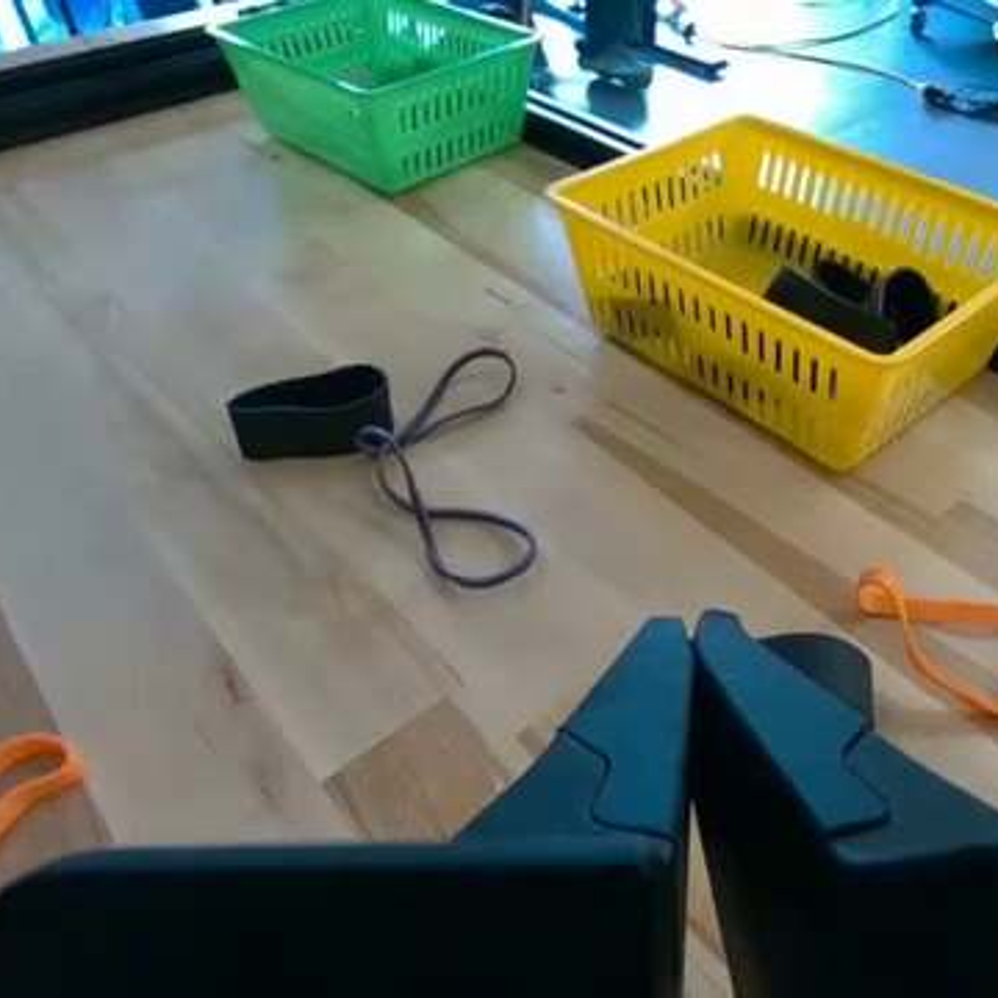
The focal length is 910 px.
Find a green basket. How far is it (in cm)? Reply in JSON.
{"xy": [386, 95], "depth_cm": 41.2}
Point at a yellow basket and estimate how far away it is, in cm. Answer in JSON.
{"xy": [744, 198], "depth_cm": 39.0}
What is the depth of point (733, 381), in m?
0.31
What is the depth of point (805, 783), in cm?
6.5
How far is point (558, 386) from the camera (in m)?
0.34
